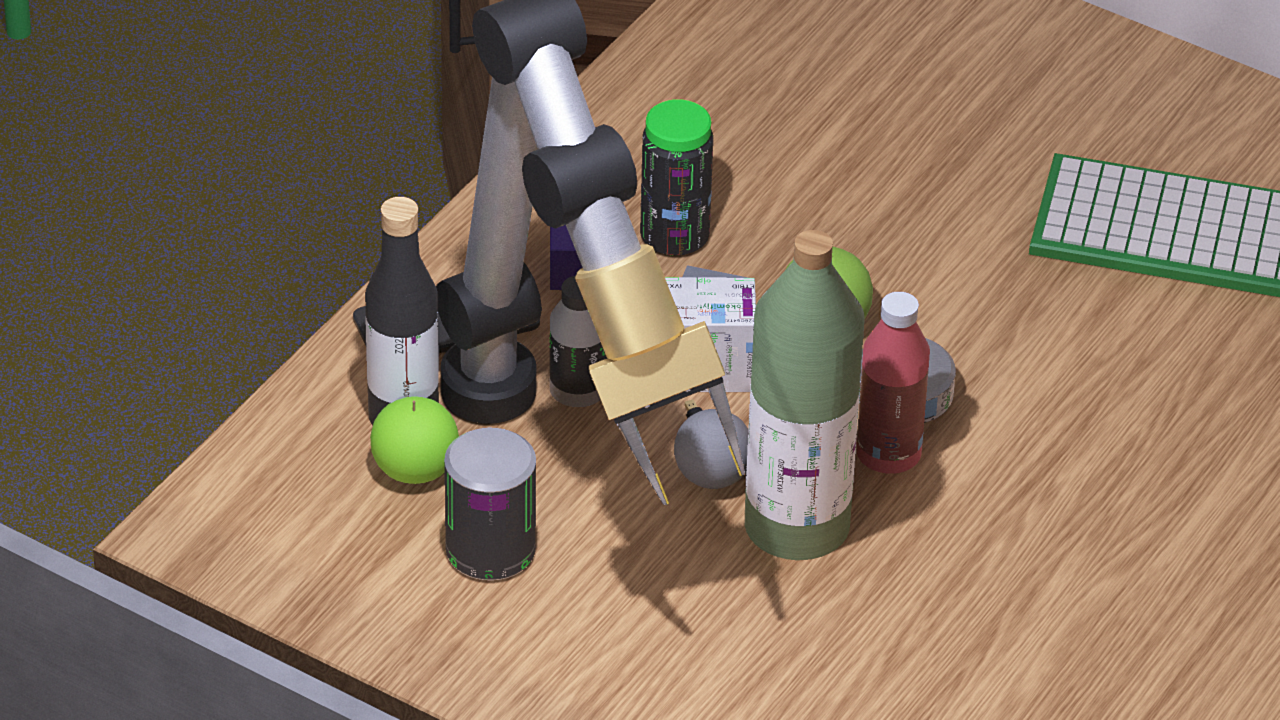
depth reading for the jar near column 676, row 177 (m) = 4.10
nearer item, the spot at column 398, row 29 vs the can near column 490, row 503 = can near column 490, row 503
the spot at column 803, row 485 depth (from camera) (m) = 3.84
